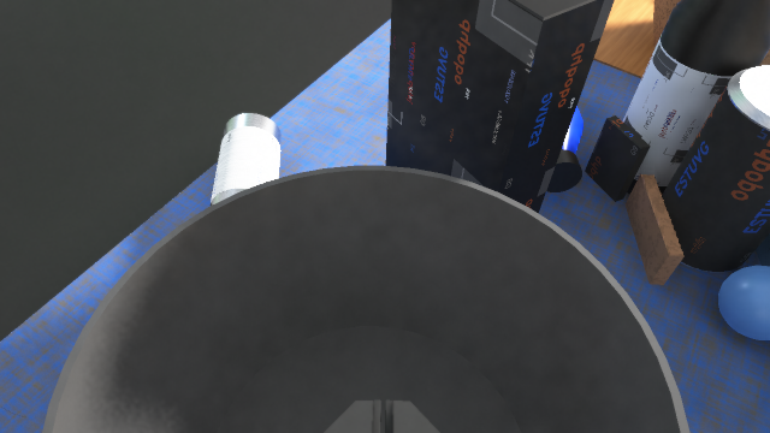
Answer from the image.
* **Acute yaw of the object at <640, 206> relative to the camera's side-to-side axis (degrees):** 87 deg
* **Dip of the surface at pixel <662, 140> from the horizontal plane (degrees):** 90 deg
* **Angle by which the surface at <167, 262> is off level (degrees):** 89 deg
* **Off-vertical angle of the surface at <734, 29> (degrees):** 25 deg
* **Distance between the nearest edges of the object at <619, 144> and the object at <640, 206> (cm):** 0.5 cm
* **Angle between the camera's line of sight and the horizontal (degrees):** 49 deg
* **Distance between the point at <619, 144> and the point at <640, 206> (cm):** 4.5 cm
